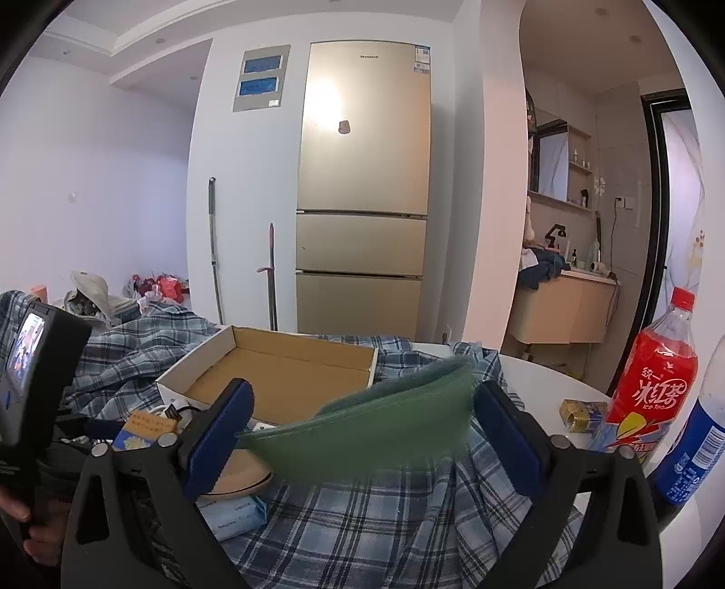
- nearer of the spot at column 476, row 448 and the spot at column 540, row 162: the spot at column 476, row 448
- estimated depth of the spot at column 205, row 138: 140 cm
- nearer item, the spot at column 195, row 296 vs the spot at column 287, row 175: the spot at column 287, row 175
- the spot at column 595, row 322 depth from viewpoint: 124 cm
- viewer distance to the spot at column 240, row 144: 143 cm
